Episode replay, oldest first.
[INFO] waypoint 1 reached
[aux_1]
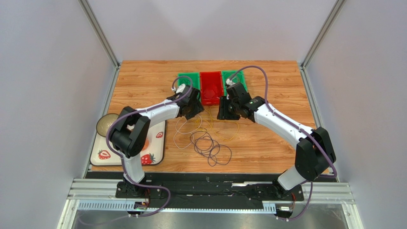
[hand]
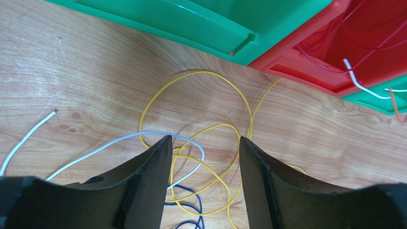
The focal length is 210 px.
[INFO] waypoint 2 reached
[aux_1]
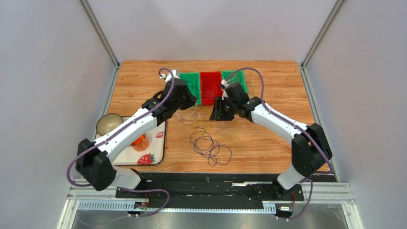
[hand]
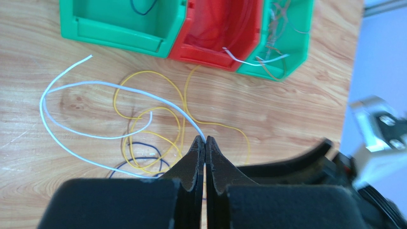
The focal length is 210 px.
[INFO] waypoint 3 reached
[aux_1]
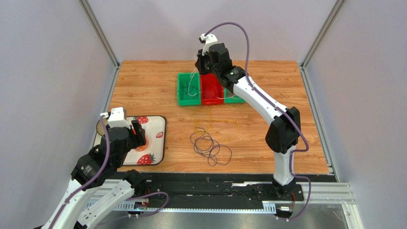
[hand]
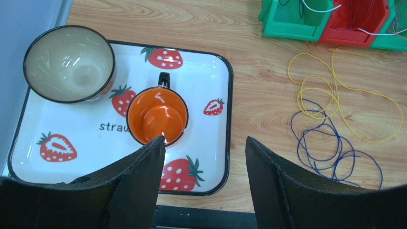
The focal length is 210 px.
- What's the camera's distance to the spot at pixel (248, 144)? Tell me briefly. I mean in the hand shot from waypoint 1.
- 4.9 inches from the camera.
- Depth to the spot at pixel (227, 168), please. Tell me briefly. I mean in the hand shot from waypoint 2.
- 3.5 inches, roughly.
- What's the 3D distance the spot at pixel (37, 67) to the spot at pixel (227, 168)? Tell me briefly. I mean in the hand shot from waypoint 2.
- Roughly 10.3 inches.
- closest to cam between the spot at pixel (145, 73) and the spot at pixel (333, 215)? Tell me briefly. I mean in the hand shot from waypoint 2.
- It's the spot at pixel (333, 215).
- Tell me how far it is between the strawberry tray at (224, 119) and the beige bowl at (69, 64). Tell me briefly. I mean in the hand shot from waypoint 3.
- 11.3 inches or so.
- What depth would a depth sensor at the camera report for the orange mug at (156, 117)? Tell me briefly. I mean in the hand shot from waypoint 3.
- The camera is 14.6 inches from the orange mug at (156, 117).
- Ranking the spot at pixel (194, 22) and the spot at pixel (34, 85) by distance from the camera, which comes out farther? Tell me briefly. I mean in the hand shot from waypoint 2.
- The spot at pixel (194, 22), it's more distant.
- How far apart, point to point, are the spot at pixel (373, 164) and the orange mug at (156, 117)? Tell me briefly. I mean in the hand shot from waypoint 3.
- approx 17.5 inches
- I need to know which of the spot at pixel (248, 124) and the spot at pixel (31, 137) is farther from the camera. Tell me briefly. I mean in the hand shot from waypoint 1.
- The spot at pixel (248, 124) lies farther out.
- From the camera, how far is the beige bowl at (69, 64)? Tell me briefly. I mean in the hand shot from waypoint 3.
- It's about 13.8 inches away.
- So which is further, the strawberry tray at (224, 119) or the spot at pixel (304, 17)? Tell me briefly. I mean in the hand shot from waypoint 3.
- Farther: the spot at pixel (304, 17)
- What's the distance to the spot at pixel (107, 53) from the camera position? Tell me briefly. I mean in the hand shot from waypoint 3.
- I'd say 13.3 inches.
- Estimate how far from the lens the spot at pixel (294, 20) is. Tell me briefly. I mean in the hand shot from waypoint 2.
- Maybe 14.9 inches.
